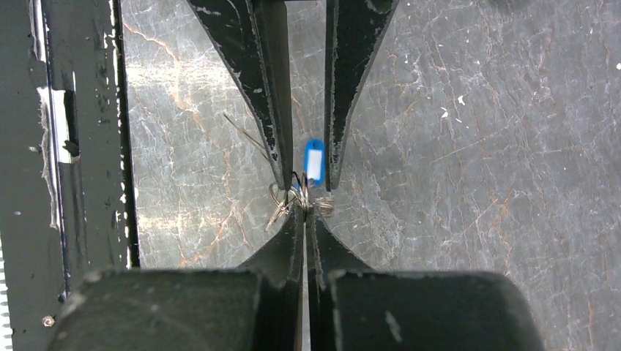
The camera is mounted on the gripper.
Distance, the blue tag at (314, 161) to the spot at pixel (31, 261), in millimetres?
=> About 290 millimetres, straight-line.
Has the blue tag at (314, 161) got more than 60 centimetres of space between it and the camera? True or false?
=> false
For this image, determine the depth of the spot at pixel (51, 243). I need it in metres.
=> Roughly 0.303 metres from the viewpoint.
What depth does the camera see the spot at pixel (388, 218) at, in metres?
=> Its depth is about 0.347 metres.
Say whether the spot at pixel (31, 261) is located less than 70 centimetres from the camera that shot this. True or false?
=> true
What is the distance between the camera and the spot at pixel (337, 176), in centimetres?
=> Roughly 12.9 centimetres.
